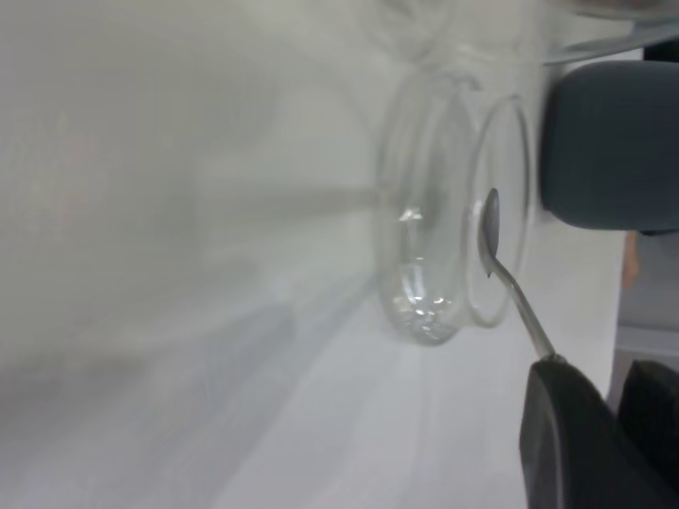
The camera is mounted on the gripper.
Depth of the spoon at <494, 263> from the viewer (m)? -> 0.301 metres
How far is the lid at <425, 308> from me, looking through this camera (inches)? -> 9.0 inches
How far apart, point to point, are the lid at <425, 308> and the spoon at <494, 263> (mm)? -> 84 millimetres
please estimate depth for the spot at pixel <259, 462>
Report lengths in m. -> 0.148 metres
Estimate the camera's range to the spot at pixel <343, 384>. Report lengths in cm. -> 18.1 centimetres
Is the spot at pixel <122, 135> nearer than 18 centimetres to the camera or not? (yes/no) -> yes
